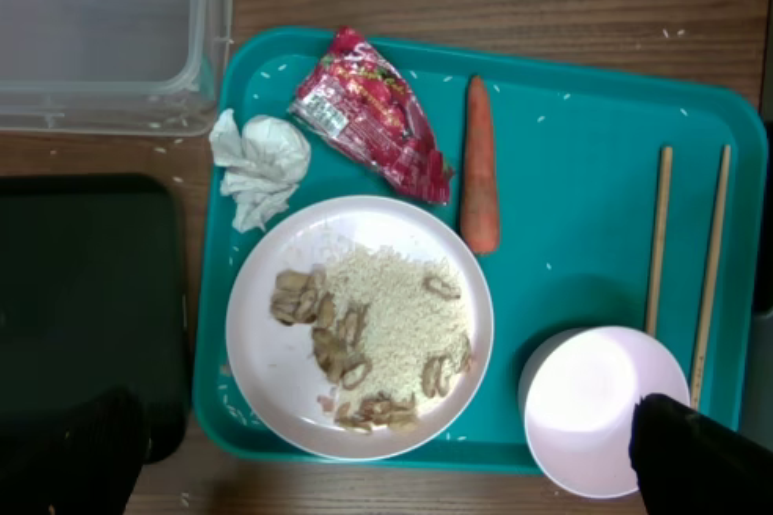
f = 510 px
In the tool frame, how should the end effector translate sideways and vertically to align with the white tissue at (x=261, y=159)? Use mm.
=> It's 84mm to the left and 30mm down.
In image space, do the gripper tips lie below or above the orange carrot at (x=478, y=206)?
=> The gripper tips appear below the orange carrot at (x=478, y=206) in the camera image.
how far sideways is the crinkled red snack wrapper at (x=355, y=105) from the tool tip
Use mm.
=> About 24mm to the left, I think.
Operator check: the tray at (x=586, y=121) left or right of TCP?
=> That's right.
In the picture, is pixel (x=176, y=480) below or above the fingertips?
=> In the picture, pixel (x=176, y=480) is below the fingertips.
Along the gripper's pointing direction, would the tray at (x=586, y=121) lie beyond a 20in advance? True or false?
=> false
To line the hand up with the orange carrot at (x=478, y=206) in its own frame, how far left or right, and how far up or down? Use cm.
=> You'd move 6.1cm to the right and 6.7cm down.
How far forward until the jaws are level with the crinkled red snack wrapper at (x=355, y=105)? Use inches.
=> 11.2in or so.
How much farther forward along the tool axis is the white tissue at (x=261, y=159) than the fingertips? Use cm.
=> 24.8cm from the fingertips.
